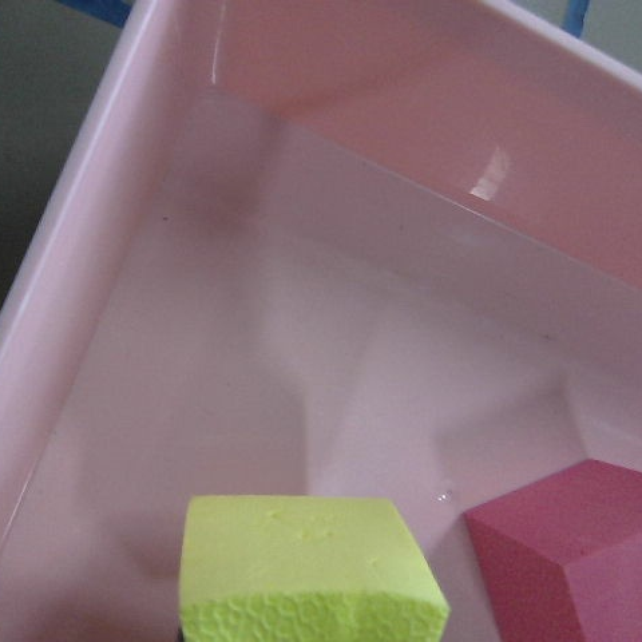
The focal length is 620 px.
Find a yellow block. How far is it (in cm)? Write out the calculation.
Location: (306, 569)
Opposite edges: (181, 569), (430, 569)
Size in the image = 430 - 181 = 249 px
Physical size ≈ 6.1 cm
Distance from the camera = focal length * physical size / size in the image = 620 * 6.1 / 249 = 15.2 cm
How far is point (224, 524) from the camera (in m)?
0.17
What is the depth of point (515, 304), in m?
0.26
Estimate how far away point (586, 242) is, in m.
0.25
